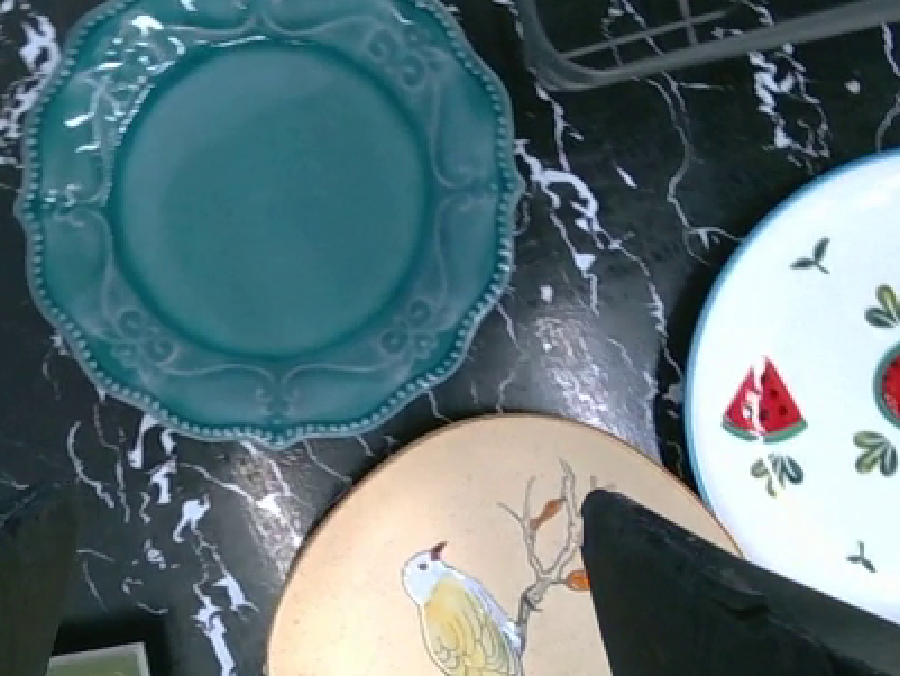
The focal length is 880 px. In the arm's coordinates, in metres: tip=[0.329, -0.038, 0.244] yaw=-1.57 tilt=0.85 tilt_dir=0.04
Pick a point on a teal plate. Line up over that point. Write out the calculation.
Teal plate: pixel (272, 192)
Where the gripper would land: (354, 428)
Offset right in the image ≈ -0.036 m
Offset up in the image ≈ 0.098 m
Image right, in the arm's axes = (cos(yaw), sin(yaw)) = (cos(-1.57), sin(-1.57)) = (0.001, -1.000)
Image up, in the arm's axes = (-sin(yaw), cos(yaw)) = (1.000, 0.001)
Move = offset right * image right + offset up * image up = -0.036 * (0.001, -1.000) + 0.098 * (1.000, 0.001) = (0.098, 0.036) m
Goal = tip + move = (0.329, -0.038) + (0.098, 0.036) = (0.427, -0.002) m
Distance to move = sqrt(0.098^2 + 0.036^2) = 0.104 m
Lined up before the move (within 0.02 m)? 0.104 >= 0.02, so no
